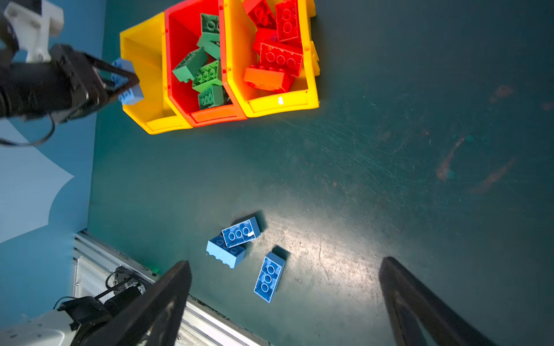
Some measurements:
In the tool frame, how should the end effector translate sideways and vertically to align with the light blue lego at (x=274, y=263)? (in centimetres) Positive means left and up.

0.3, -19.8

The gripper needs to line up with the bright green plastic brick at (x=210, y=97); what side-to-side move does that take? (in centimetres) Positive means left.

11.0

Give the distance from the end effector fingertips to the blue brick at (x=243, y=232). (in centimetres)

25.7

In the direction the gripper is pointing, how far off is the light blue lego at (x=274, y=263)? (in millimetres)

155

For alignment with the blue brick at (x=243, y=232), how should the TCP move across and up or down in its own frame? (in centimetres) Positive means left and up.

5.6, -16.6

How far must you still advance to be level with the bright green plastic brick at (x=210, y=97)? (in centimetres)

28.4

